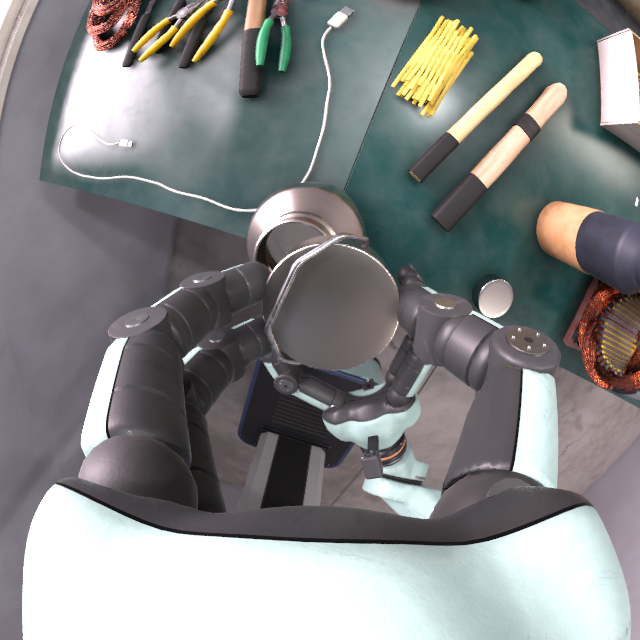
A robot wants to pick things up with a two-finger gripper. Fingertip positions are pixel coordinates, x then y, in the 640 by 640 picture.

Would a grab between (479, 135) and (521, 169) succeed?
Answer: Yes

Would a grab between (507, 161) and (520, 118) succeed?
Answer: No

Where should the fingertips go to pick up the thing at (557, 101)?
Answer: [[494, 131], [519, 161]]

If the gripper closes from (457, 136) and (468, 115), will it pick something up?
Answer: No

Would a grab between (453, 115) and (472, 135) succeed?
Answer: Yes

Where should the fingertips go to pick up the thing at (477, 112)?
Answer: [[470, 94], [494, 120]]

